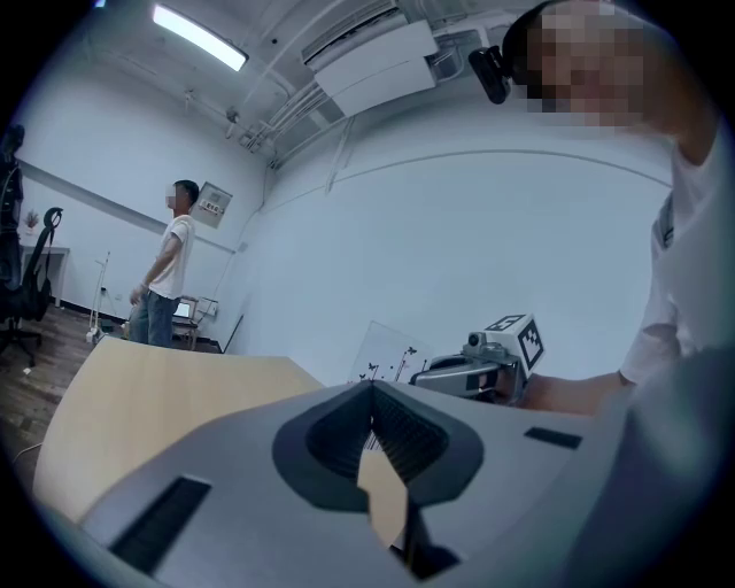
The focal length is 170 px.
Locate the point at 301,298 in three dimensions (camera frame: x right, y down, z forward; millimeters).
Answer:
(-447, 27, 1126)

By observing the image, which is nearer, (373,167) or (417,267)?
(417,267)

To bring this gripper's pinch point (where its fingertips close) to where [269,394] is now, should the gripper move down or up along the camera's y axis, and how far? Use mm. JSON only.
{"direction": "down", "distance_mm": 352}

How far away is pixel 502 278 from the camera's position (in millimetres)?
543

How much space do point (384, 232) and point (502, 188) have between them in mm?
614

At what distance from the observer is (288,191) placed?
1.79 metres

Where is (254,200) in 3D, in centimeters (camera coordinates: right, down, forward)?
(-172.7, -143.3, 217.9)

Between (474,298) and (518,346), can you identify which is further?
(474,298)

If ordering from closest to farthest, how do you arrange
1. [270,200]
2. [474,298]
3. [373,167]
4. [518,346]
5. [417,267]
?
[518,346], [474,298], [417,267], [373,167], [270,200]

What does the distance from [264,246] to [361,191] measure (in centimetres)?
127.8

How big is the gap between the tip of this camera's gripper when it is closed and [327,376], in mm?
868

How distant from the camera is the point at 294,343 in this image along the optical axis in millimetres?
1057

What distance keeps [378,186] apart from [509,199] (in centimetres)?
74.3

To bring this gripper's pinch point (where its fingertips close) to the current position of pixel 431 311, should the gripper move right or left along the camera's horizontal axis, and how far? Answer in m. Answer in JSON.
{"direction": "right", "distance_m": 0.245}

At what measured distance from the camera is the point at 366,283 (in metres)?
0.87

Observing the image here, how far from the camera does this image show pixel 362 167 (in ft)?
3.76

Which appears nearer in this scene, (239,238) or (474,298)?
(474,298)

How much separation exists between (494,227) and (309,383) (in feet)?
3.68

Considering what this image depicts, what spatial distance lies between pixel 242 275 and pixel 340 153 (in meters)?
1.78

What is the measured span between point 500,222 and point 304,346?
3.906 ft

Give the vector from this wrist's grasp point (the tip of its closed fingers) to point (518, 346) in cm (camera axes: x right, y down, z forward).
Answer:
(17.4, 1.0, 5.6)

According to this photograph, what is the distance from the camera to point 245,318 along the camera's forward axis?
1.57 m

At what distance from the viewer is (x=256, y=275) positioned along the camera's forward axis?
164.3 centimetres

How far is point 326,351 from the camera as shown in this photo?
89.9 centimetres

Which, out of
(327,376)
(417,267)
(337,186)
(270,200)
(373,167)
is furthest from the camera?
(270,200)

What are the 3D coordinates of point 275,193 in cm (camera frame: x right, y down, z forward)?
(-130.7, -142.3, 207.6)

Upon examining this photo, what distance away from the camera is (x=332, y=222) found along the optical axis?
1150 mm
